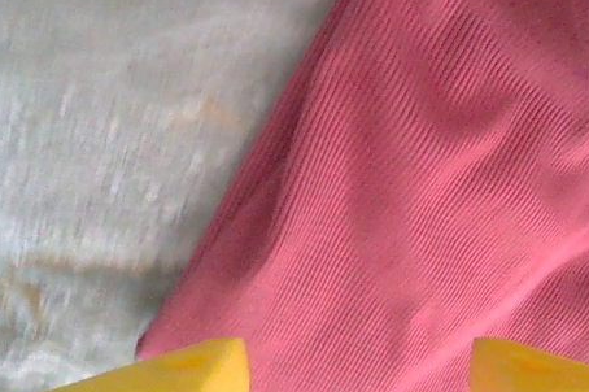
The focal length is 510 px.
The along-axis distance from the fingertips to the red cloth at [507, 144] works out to 6.1 cm.
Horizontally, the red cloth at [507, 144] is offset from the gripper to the right.
